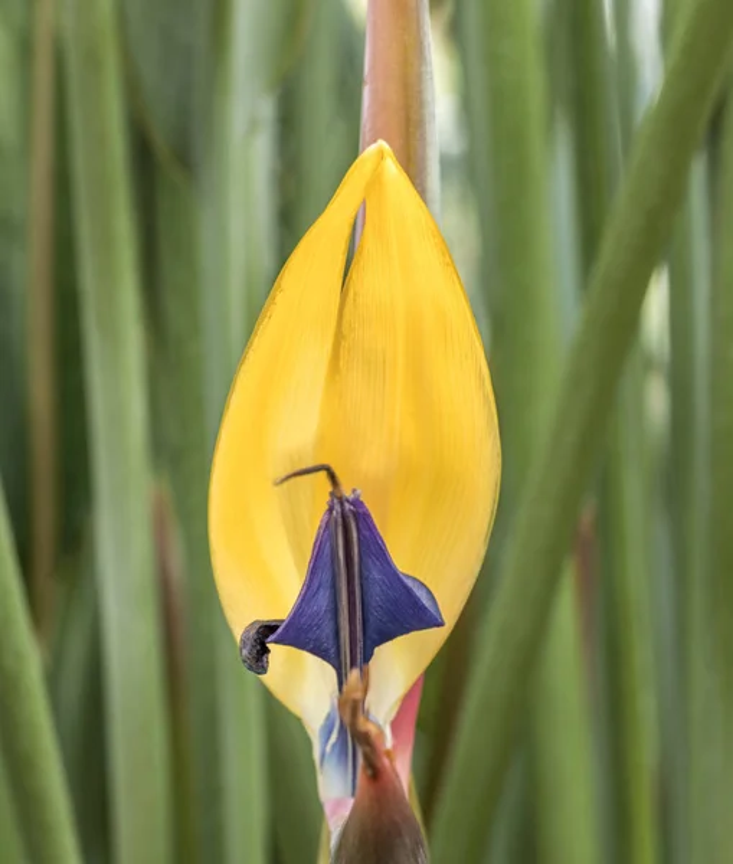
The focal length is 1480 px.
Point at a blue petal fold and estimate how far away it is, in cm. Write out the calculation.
Position in the image: (378, 595)
Opposite edges: (268, 642), (396, 569)
Span in the image = sqrt((396 - 268)^2 + (642 - 569)^2) = 147 px
Real span ≈ 2.2 cm
Distance from the camera = focal length * real span / span in the image = 1480 * 2.2 / 147 = 22.1 cm
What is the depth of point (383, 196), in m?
0.225
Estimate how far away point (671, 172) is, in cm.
24.1
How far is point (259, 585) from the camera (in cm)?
24.0
